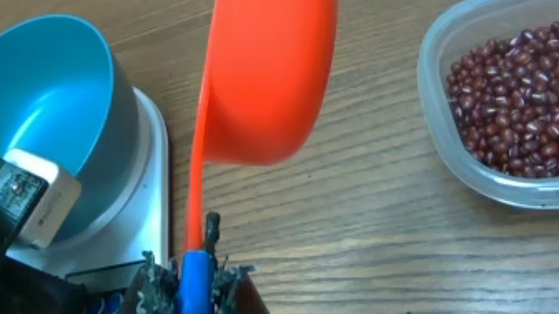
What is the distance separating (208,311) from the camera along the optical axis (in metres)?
0.080

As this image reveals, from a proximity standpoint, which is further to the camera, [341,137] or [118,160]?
[341,137]

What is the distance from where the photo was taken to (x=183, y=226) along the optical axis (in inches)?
15.16

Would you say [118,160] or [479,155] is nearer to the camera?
[479,155]

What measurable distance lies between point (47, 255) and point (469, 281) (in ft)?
0.890

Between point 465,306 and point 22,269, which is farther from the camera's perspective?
point 465,306

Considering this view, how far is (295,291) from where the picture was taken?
1.104 ft

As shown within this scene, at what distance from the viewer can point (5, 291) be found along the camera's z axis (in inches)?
9.99

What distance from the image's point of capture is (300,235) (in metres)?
0.350

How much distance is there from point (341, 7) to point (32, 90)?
25.0cm

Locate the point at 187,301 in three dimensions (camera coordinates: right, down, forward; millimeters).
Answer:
(-14, 21, 80)

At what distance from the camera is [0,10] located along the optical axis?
571mm

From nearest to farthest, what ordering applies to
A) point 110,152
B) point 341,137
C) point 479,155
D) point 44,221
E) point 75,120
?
point 44,221 < point 479,155 < point 110,152 < point 341,137 < point 75,120

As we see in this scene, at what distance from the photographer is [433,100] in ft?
0.906

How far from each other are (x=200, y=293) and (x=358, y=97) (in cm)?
31.0

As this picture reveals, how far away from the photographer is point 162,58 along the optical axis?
45.2 centimetres

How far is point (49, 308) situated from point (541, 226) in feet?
0.849

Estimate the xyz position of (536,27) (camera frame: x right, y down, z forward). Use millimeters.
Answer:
(139, -72, 307)

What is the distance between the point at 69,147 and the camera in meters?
0.392

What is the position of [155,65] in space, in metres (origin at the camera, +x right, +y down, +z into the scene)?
(-0.107, -0.079, 0.452)

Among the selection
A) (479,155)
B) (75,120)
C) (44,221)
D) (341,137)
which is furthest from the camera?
(75,120)

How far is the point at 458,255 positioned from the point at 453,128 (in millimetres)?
83

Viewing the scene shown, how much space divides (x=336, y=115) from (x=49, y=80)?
8.76 inches
